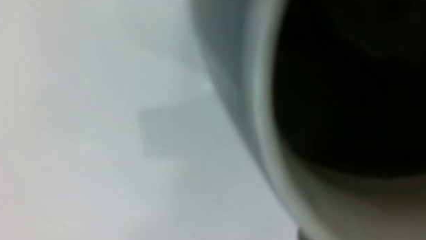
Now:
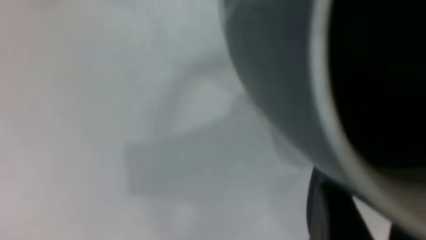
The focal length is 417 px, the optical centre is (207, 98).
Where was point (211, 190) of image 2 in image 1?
out of view
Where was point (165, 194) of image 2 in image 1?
out of view
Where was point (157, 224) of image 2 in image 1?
out of view
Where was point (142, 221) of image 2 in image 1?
out of view
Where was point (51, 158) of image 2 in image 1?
out of view
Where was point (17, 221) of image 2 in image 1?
out of view
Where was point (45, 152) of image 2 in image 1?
out of view
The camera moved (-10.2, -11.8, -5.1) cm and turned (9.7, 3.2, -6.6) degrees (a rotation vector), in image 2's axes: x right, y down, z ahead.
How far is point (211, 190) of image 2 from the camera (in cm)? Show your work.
Same point in image 1: out of view, so can't triangulate
Depth ≈ 18.1 cm
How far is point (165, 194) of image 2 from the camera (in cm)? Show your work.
Same point in image 1: out of view, so can't triangulate
Depth ≈ 17.9 cm
